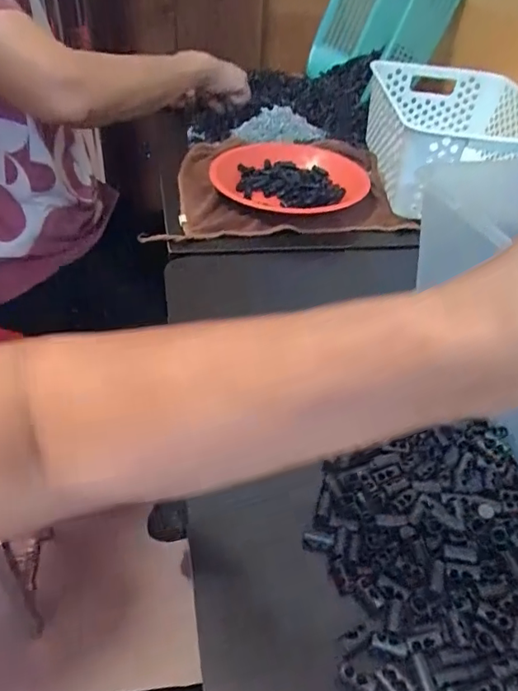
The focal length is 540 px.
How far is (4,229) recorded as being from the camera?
82.1cm

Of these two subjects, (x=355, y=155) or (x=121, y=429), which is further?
(x=355, y=155)

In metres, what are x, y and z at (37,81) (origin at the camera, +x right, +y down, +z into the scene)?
(-0.255, -0.305, 0.622)

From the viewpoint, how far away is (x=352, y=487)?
1.117ft

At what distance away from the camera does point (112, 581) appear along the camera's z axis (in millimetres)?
985

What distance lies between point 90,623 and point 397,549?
33.58 inches

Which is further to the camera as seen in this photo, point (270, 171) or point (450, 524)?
point (270, 171)

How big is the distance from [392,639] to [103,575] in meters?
0.833

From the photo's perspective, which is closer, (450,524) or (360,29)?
(450,524)

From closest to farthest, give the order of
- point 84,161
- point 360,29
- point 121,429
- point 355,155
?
point 121,429
point 355,155
point 84,161
point 360,29

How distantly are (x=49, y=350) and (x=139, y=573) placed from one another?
837 millimetres

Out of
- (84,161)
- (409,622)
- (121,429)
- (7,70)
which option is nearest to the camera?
(121,429)

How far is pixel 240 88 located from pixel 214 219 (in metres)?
0.355

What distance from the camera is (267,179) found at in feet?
2.338

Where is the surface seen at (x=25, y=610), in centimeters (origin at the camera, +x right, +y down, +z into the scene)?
(-41.3, 47.0, 95.7)

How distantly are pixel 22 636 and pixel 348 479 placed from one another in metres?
0.874

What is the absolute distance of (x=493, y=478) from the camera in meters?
0.351

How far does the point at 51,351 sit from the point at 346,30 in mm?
1294

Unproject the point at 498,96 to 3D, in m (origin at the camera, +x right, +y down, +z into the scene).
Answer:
(0.372, -0.388, 0.838)

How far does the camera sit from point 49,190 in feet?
2.819

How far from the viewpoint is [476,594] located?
0.951 feet

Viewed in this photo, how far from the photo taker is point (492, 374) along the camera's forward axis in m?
0.180

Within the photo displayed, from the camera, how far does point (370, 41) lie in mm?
1322
